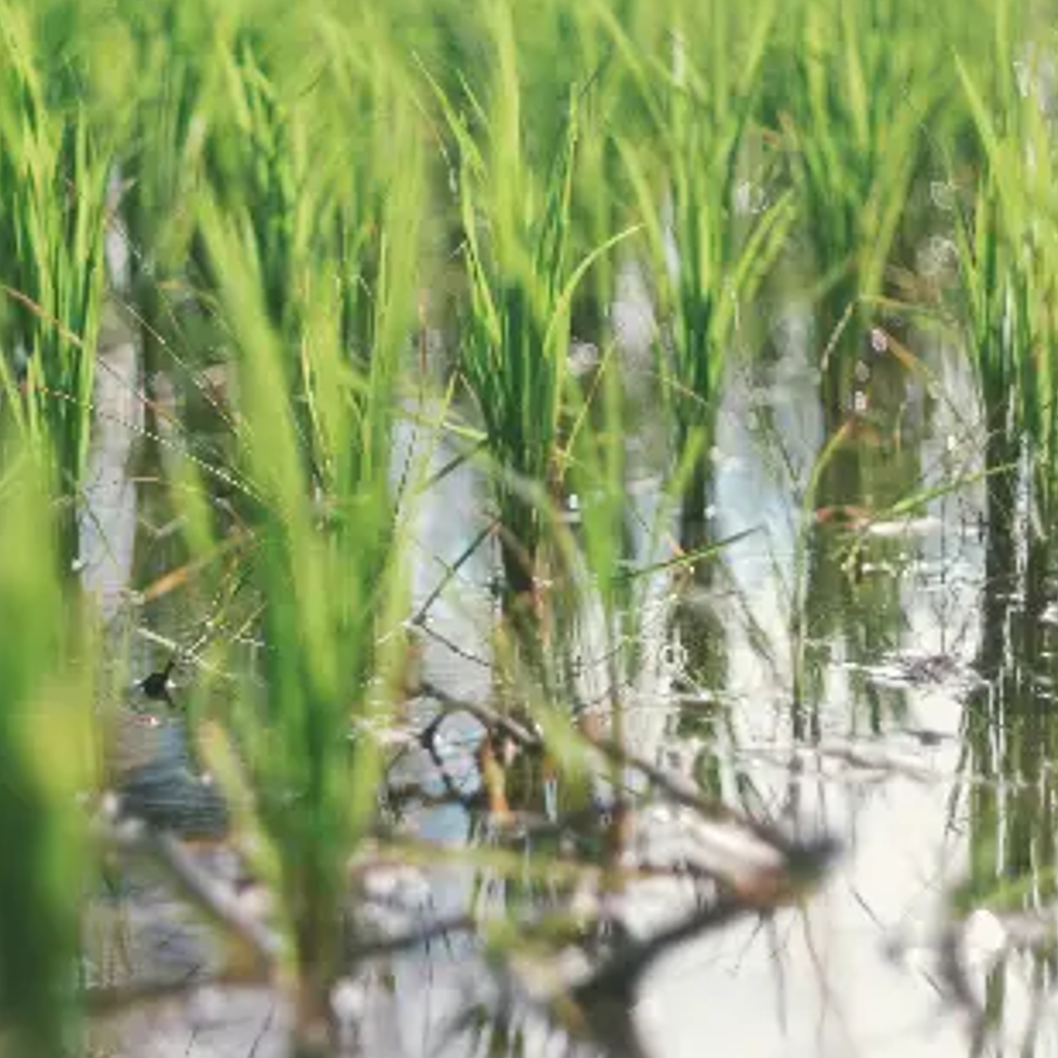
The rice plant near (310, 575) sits 105.6 cm from the camera.
